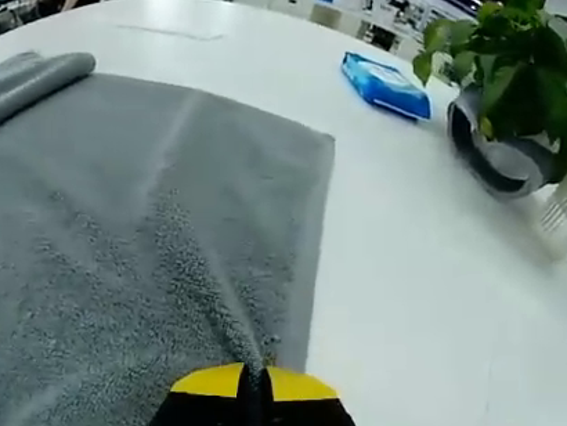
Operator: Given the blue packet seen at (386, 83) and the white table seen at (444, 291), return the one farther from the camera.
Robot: blue packet
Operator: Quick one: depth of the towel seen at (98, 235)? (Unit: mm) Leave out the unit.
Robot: 130
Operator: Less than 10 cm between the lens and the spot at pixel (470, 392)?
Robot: No.
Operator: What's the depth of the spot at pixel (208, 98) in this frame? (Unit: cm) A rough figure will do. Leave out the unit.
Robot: 25
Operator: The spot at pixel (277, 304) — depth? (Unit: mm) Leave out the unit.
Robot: 136
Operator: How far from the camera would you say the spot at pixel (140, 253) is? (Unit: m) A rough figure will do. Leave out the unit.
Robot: 0.13
